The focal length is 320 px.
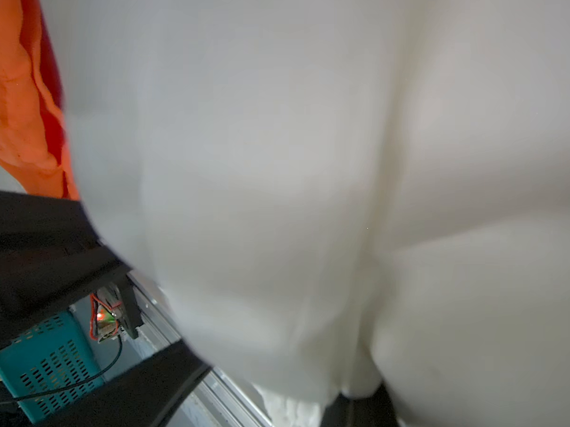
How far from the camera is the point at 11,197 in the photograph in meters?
0.139

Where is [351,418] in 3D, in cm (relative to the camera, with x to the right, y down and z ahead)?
(1.6, 4.3, 7.2)

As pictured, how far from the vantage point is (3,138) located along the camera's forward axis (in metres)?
0.248

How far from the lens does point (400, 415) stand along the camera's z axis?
3.17 inches

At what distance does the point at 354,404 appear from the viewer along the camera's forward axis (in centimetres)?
7.5

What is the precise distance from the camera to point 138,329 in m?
0.309

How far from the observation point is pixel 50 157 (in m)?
0.263

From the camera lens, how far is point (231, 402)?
0.206 m

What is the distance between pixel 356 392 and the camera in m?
0.080

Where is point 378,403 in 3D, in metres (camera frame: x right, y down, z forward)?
(0.022, 0.042, 0.074)

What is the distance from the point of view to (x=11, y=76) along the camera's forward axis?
0.708 feet

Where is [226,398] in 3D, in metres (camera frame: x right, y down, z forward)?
(-0.033, 0.105, 0.210)
